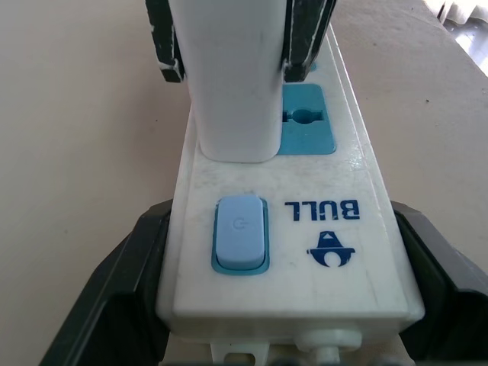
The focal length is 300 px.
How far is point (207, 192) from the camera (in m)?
0.08
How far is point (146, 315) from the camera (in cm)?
6.2
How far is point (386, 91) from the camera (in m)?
0.16
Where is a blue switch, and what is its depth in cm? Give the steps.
Location: (239, 253)
Edges: (240, 195), (240, 274)
Size in the image = 274 - 195 = 79 px
Physical size: about 1.9 cm
Depth = focal length * physical size / size in the image = 300 * 1.9 / 79 = 7.2 cm
